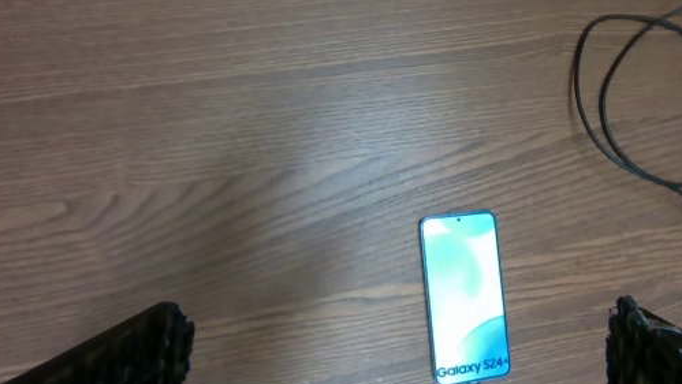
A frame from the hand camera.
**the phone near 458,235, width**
7.6 cm

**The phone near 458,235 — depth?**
42.4 cm

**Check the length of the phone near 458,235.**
15.7 cm

